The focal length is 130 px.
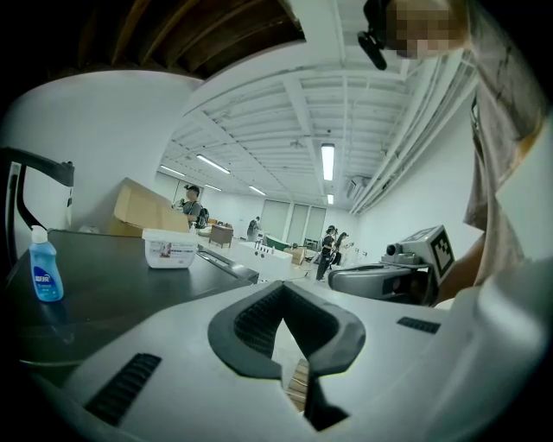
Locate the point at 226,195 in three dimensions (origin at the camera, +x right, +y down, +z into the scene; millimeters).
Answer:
(-2122, -972, 5027)

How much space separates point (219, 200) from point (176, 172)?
1.999 meters

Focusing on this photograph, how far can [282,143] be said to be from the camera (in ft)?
7.861

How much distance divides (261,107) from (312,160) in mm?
1296

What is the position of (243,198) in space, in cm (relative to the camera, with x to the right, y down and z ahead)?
(-139.7, -83.0, 492.0)

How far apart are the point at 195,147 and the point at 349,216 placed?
554.1 centimetres

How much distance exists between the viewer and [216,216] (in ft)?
16.753

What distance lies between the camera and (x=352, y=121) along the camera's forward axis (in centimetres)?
137.2

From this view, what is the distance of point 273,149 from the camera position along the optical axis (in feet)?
8.804

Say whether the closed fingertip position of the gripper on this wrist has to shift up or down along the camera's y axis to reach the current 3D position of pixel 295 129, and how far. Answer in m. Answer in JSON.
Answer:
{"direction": "up", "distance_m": 1.538}

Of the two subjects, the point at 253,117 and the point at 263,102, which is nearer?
the point at 263,102

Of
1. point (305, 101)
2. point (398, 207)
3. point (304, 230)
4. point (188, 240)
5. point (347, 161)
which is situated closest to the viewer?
point (188, 240)

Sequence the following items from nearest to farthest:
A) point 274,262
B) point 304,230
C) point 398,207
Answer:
1. point 398,207
2. point 274,262
3. point 304,230

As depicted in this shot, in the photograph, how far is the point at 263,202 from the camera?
4.876 m

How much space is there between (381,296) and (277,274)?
3.215m

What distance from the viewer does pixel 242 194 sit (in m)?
4.950

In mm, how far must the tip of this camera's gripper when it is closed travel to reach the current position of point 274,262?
3185

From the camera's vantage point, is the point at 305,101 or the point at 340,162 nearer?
the point at 305,101

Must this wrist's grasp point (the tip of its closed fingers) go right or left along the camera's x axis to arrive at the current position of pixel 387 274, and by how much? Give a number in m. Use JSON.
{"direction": "right", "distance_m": 0.118}

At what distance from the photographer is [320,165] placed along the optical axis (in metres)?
2.647

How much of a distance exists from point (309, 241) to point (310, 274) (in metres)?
1.264

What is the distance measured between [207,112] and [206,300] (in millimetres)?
2794

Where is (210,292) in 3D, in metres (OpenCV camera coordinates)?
(-0.163, 0.173, 0.265)

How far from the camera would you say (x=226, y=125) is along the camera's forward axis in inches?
81.22

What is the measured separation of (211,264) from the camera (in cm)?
41.9

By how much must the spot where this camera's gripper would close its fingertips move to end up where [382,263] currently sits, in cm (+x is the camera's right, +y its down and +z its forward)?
(16.8, 2.3, 7.3)

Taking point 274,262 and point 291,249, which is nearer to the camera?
point 274,262
